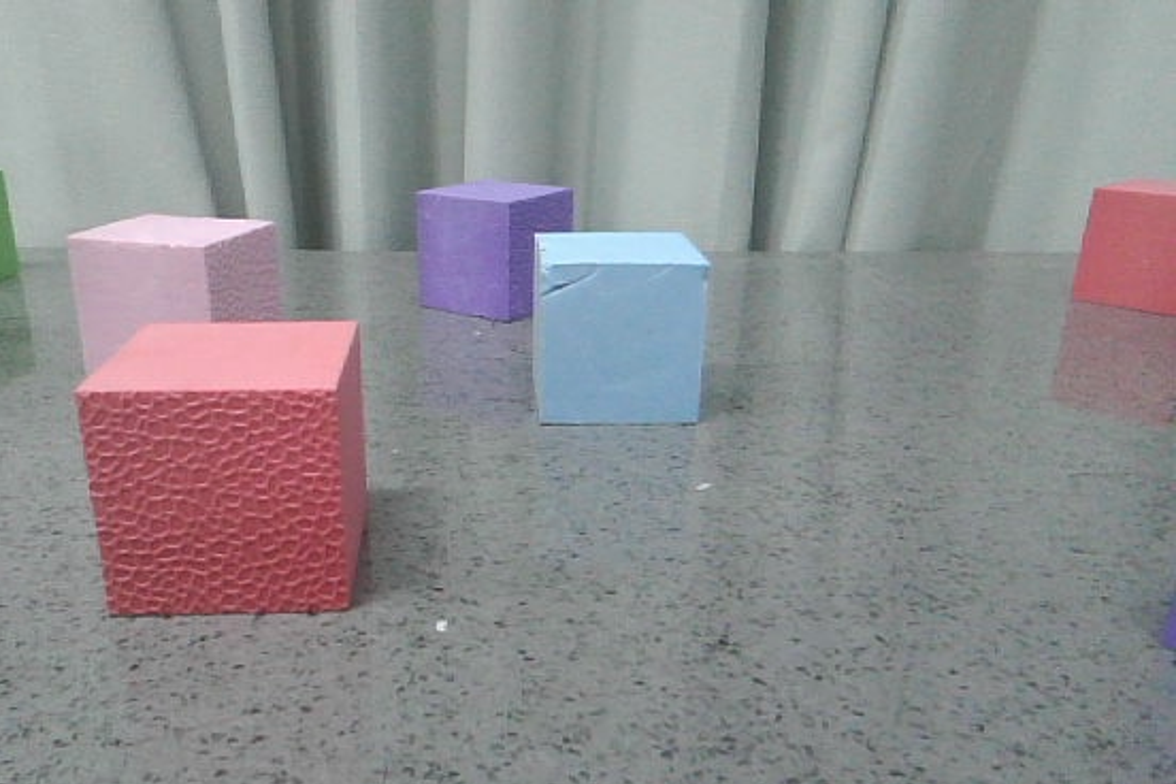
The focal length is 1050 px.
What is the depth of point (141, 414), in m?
0.244
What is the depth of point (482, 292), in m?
0.531
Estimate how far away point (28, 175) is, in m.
0.698
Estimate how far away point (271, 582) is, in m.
0.261
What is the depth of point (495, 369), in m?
0.542
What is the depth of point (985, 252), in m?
0.751
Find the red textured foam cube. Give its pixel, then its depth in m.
(222, 461), 0.249 m
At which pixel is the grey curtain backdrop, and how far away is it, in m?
(799, 126), 0.686 m
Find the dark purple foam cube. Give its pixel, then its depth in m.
(474, 241), 0.523 m
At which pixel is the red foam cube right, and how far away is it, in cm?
(1115, 254), 54.9 cm
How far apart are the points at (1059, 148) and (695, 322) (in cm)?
49.9
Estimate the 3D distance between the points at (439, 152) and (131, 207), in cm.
22.7
